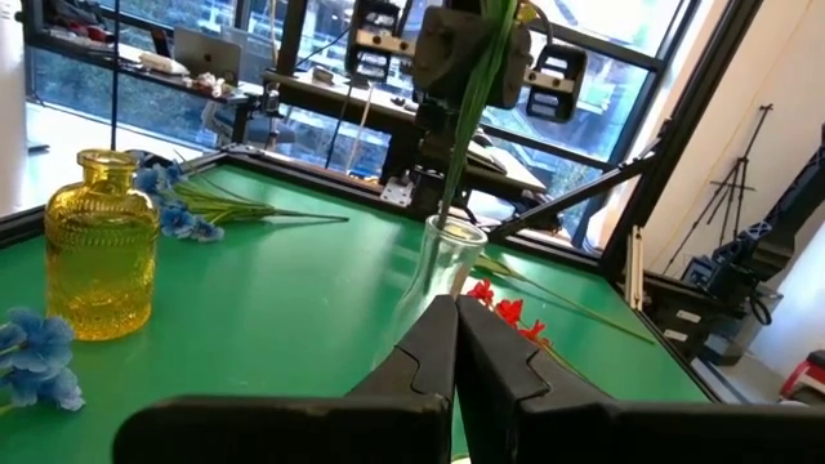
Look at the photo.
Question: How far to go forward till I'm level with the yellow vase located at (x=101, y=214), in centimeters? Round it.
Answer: approx. 17 centimeters

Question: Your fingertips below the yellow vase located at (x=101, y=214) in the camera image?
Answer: yes

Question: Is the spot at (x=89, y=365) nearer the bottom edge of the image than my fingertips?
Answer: yes

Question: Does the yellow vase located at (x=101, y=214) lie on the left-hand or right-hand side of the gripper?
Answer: left

